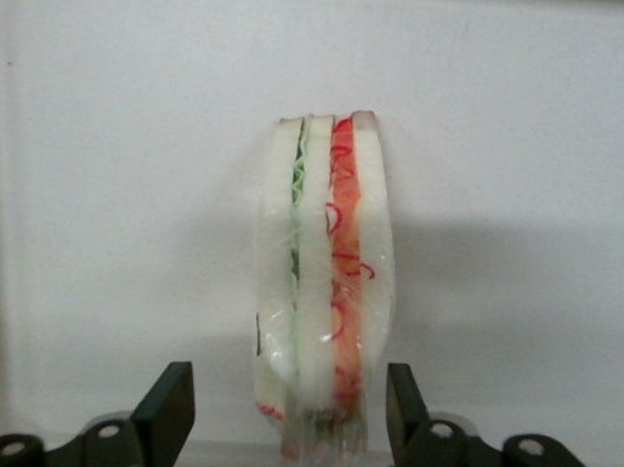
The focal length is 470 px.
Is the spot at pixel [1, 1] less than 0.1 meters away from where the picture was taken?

nope

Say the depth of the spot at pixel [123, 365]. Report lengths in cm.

25.6 centimeters

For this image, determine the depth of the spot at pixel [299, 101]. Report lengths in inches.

8.9 inches

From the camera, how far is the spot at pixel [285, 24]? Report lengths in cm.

21.9 centimeters

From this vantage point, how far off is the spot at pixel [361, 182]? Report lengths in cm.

18.7 centimeters

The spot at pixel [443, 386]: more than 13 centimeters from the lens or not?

yep

